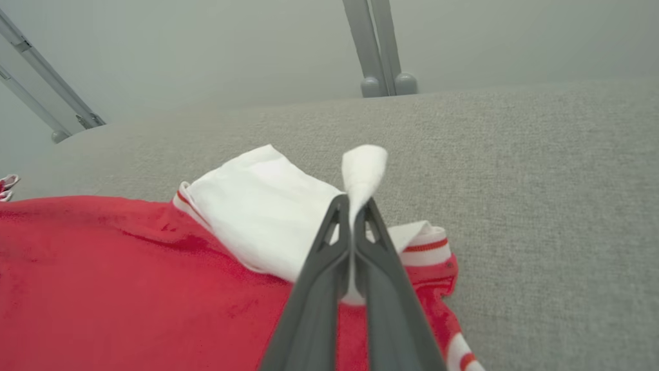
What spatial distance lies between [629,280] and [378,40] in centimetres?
51.4

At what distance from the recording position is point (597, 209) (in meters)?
0.156

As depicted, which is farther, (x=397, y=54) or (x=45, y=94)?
(x=45, y=94)

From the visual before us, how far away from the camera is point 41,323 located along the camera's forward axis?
21.1cm

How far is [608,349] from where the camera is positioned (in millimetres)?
116

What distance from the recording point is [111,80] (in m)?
0.903

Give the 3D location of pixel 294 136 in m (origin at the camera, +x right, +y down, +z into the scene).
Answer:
(-0.031, -0.045, 0.293)

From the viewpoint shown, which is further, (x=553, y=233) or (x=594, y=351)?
(x=553, y=233)

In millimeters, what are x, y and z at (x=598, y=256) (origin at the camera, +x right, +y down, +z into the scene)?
(124, 33, 140)

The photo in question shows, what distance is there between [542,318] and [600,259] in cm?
4.2

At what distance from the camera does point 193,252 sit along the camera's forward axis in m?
0.214

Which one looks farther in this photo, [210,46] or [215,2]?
[210,46]

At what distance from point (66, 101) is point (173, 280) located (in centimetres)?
118.6

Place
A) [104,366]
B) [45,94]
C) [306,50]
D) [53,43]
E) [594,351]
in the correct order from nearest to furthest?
[594,351]
[104,366]
[306,50]
[53,43]
[45,94]

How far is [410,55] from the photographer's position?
0.545m

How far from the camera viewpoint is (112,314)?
0.200 meters

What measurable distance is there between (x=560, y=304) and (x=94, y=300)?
0.873ft

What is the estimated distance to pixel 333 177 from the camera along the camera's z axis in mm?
232

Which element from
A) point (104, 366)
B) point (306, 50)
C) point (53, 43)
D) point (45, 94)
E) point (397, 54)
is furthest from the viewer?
point (45, 94)

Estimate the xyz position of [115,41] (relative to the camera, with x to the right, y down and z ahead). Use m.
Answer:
(-0.525, -0.354, 0.779)

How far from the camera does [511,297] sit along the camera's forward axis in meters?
0.140

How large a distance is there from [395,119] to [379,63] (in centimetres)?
35.3

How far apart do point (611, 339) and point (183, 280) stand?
21.7 centimetres
